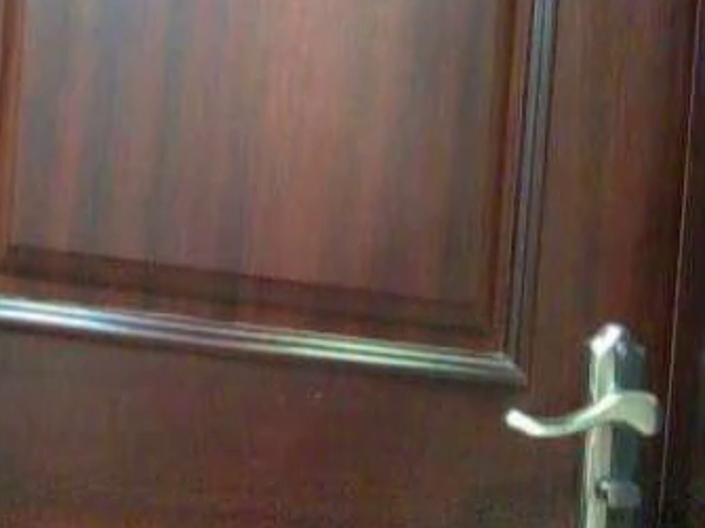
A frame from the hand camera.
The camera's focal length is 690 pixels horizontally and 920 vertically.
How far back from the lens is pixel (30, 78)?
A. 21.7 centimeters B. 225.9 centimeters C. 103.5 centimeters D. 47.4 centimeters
D.
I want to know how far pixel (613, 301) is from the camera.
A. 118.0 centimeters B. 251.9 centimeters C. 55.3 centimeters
C.
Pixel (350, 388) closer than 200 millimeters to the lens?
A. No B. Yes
A.
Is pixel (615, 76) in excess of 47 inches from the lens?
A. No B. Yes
A.
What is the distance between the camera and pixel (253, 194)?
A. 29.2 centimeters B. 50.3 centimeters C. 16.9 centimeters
B.
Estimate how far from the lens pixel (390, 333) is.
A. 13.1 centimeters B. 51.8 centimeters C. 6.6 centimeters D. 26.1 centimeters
B.
